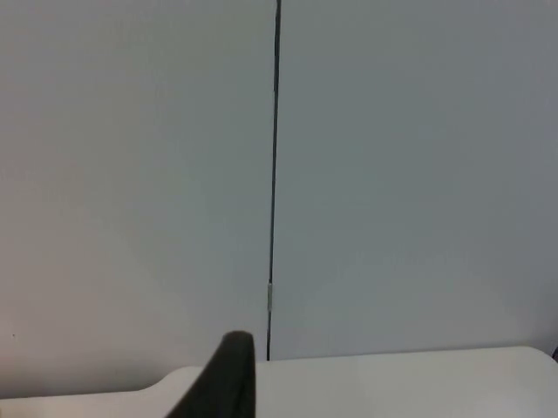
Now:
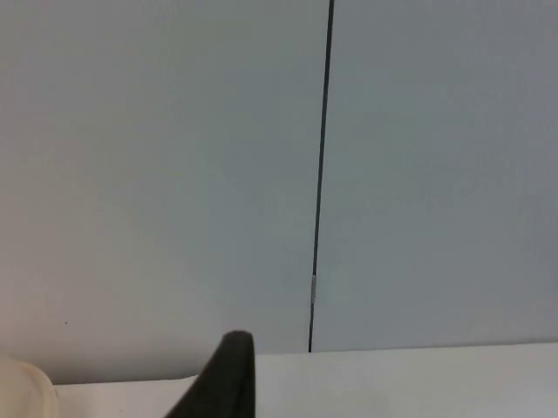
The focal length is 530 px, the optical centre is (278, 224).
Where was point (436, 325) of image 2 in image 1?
[393, 331]
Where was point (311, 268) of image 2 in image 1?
[267, 276]
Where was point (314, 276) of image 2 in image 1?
[270, 284]
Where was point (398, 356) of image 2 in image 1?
[356, 363]
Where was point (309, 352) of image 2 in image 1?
[269, 360]
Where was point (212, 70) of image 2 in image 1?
[158, 76]
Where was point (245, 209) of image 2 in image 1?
[197, 217]
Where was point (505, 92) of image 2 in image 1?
[453, 101]
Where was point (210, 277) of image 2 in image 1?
[163, 286]
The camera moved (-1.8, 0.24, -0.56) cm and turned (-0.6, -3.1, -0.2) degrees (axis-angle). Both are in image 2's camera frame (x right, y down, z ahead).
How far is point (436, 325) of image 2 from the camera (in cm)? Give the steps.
Match in image 1: (393, 331)
Lens distortion: small
Corrected for the turn = (393, 331) rotated by (0.6, 3.1, 0.2) degrees = (423, 327)
Disparity in x = 423 - 436 = -13 px
Pixels from centre = 423 - 278 = 145 px
Depth = (focal length · move right - pixels from centre · move ahead) / disparity = (530 · (-1.8) - 145 · (-0.56)) / (-13) = (-954 - (-81.2)) / (-13) = -872.8 / (-13) = 67.1 cm
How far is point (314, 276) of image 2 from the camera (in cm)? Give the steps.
Match in image 1: (270, 284)
Lens distortion: small
Corrected for the turn = (270, 284) rotated by (0.6, 3.1, 0.2) degrees = (298, 278)
Disparity in x = 298 - 314 = -16 px
Pixels from centre = 298 - 278 = 20 px
Depth = (focal length · move right - pixels from centre · move ahead) / disparity = (530 · (-1.8) - 20 · (-0.56)) / (-16) = (-954 - (-11.2)) / (-16) = -942.8 / (-16) = 58.9 cm
